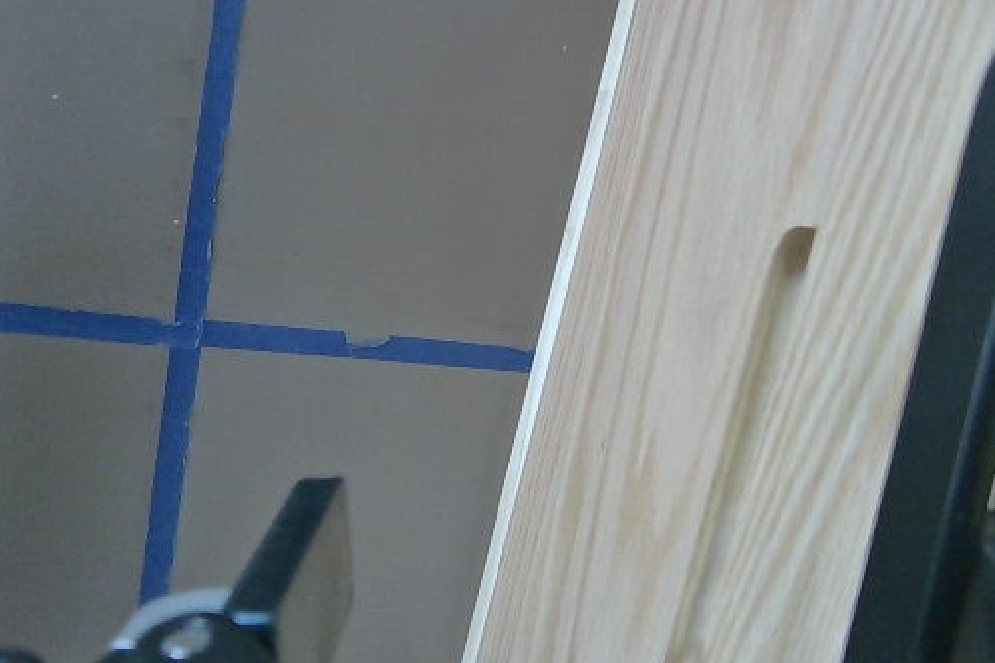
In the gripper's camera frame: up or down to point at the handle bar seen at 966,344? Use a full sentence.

In image space, the end effector points at the handle bar seen at 966,344 after moving up.

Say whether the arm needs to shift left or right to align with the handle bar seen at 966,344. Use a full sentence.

Compared with the jaws, the handle bar seen at 966,344 is off to the right.

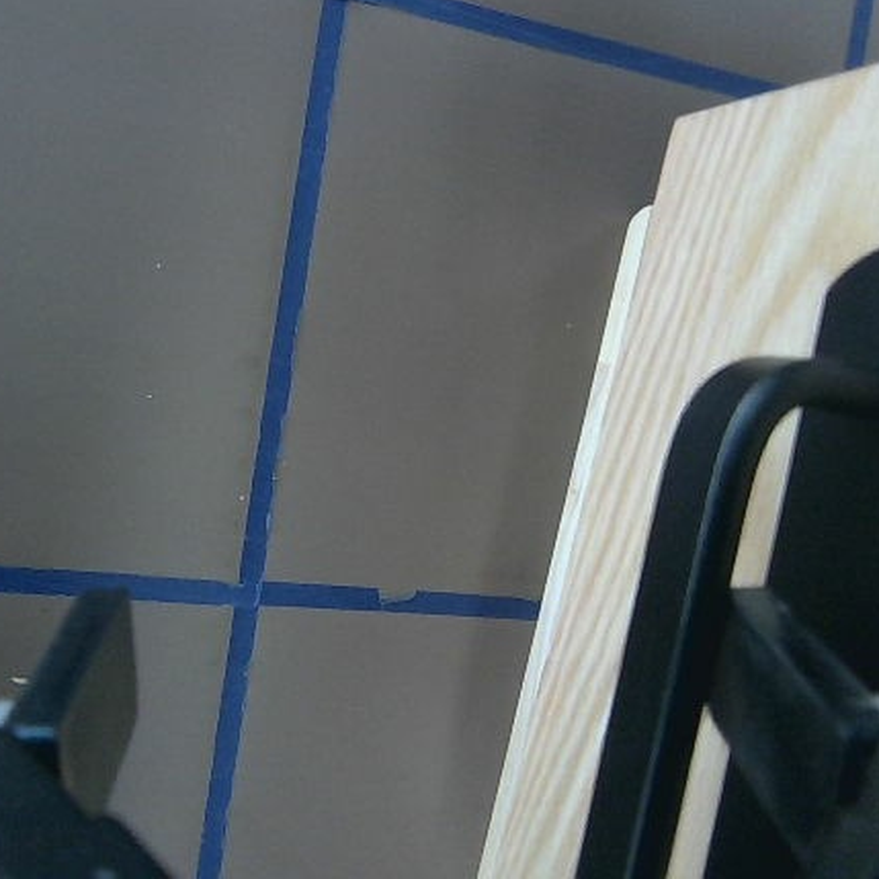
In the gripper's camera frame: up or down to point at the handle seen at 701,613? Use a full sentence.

In image space, the end effector points at the handle seen at 701,613 after moving up.

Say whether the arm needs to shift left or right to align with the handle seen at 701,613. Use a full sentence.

Compared with the jaws, the handle seen at 701,613 is off to the right.

